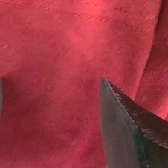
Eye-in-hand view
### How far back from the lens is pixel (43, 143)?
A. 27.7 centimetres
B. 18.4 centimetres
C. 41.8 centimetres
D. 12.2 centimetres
B.

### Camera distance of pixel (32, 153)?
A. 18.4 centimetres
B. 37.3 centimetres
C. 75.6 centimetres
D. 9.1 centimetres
A.

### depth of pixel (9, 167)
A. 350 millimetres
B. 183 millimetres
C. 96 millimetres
B.

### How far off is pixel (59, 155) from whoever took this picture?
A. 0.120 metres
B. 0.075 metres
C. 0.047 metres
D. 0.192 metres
D.

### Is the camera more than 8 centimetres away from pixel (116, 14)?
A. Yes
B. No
A.

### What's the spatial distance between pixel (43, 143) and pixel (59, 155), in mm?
15 millimetres

